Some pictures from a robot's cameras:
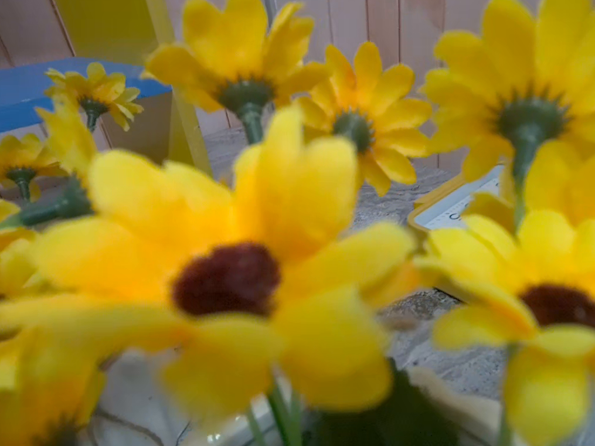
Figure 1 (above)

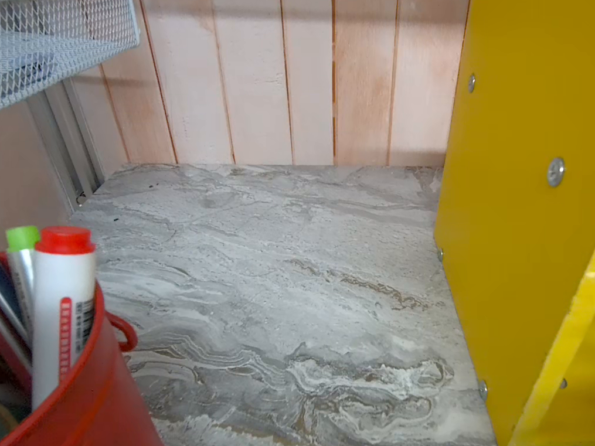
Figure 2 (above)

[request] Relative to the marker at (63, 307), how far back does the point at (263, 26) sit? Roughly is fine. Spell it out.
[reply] twenty-nine centimetres
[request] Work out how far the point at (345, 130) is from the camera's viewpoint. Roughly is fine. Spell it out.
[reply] forty-six centimetres
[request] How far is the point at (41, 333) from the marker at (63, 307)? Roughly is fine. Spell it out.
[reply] one centimetre
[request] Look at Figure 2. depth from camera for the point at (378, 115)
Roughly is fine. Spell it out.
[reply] forty-five centimetres
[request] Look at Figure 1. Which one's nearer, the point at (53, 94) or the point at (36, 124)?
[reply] the point at (53, 94)
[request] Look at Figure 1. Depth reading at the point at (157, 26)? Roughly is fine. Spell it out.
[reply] twenty-seven centimetres
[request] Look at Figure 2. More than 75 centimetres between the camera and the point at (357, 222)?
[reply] no
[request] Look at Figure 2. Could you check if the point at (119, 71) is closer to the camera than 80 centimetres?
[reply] yes
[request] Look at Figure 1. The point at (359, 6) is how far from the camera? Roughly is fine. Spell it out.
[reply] fifty-five centimetres
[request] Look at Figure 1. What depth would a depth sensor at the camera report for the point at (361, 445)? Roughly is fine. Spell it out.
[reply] seven centimetres
